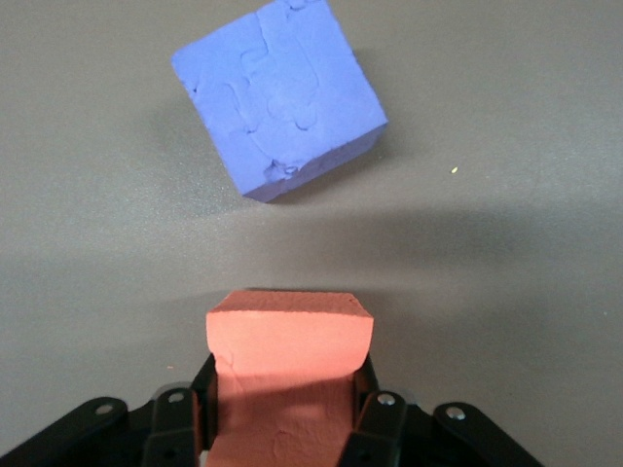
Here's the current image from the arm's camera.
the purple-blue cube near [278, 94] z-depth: 5 in
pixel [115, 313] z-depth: 8 in
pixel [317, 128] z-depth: 5 in
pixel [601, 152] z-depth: 8 in
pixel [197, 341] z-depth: 8 in
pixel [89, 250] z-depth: 8 in
